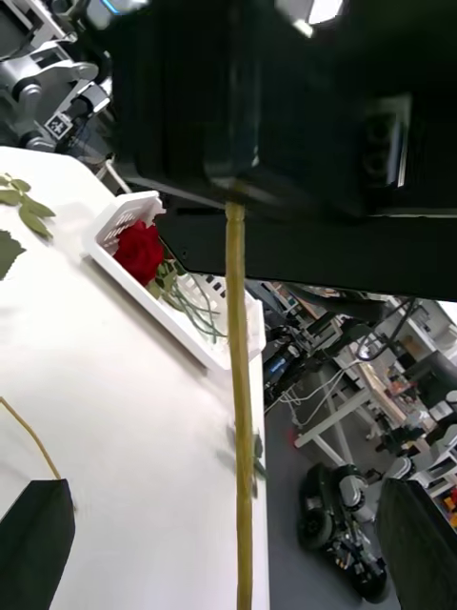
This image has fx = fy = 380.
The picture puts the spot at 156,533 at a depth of 37 centimeters.
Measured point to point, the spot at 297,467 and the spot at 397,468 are 64 centimeters apart.
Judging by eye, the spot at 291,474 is 235 centimeters from the camera.
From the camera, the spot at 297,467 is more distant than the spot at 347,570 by 47 centimeters.
